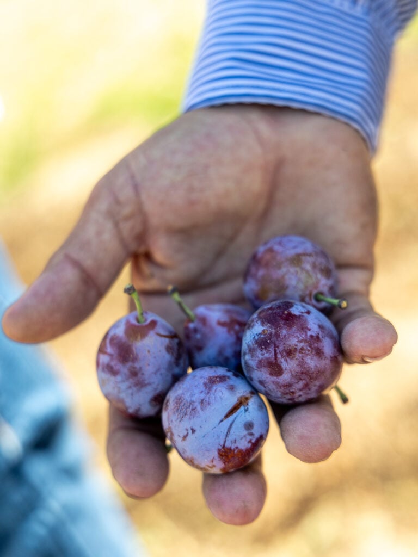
Is it more than 100 millimetres from the camera to the plum stem seen at x=136, y=301? Yes or no? Answer: yes
Check: the plum seen at x=140, y=361 nearer than 600 millimetres to camera? Yes or no? Answer: yes
depth of the cluster of plums Answer: 277 millimetres
Which object has the greater depth, point x=356, y=85 or point x=229, y=407? Answer: point x=356, y=85
Could you tell me how far apart the cluster of plums seen at x=229, y=357 and point x=207, y=358 really are? Answer: 8 millimetres
